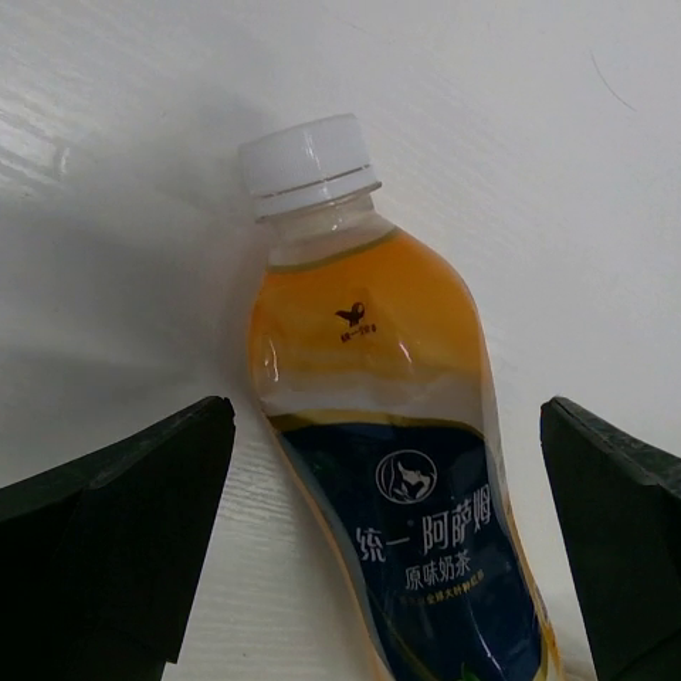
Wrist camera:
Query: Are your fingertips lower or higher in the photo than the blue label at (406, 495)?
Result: The fingertips are higher in the photo.
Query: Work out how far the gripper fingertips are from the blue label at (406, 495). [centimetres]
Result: That's about 2.6 centimetres.
